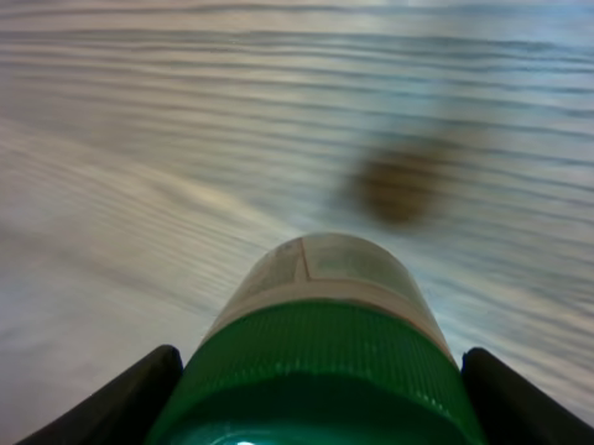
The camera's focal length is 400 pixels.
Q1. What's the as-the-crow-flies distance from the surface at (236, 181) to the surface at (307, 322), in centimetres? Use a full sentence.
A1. In the real scene, the surface at (236, 181) and the surface at (307, 322) are separated by 14.1 cm, point to point.

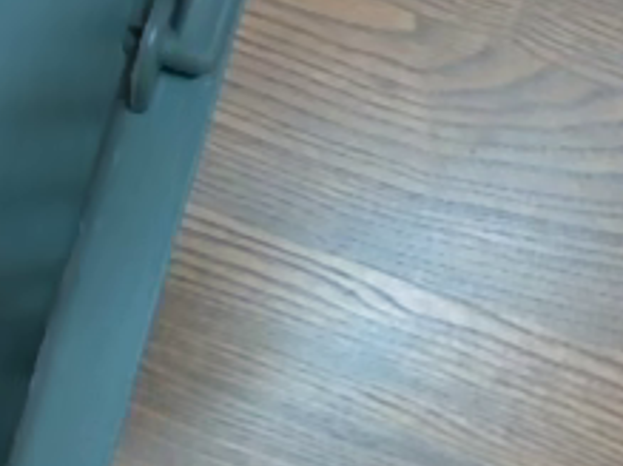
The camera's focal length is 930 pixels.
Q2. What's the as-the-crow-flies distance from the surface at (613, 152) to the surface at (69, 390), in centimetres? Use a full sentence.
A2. In the real scene, the surface at (613, 152) and the surface at (69, 390) are separated by 35.9 cm, point to point.

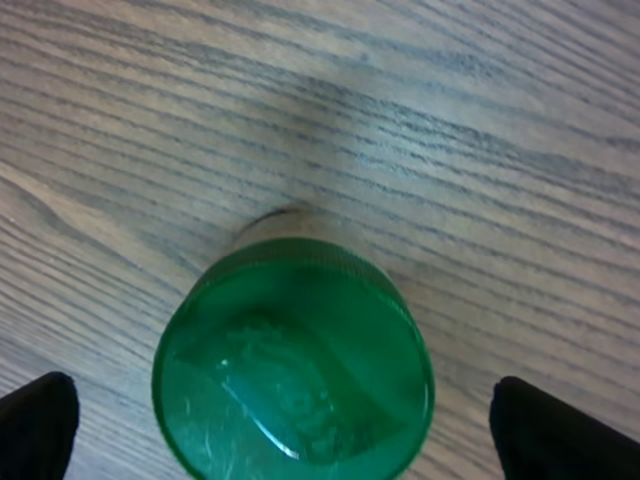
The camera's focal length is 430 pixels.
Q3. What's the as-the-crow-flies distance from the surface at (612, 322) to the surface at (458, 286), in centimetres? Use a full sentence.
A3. In the real scene, the surface at (612, 322) and the surface at (458, 286) are separated by 6.5 cm, point to point.

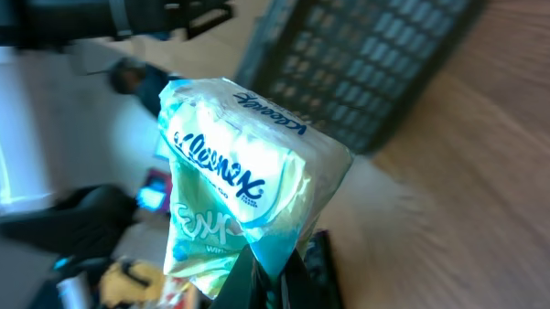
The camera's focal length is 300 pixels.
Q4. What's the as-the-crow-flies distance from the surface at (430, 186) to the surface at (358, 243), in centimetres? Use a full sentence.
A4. In the real scene, the surface at (430, 186) and the surface at (358, 243) are separated by 16.5 cm, point to point.

